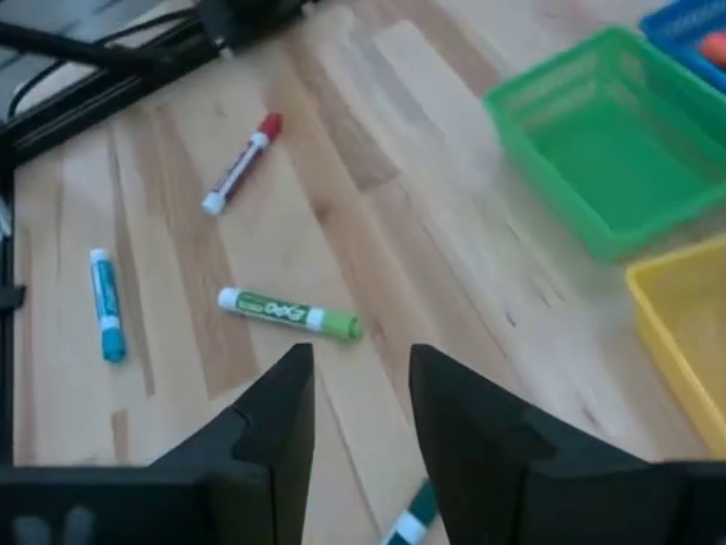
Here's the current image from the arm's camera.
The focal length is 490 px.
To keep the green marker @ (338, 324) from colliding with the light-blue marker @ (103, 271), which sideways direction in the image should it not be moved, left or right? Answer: Left
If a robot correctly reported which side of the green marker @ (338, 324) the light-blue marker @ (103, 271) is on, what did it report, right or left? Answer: Left
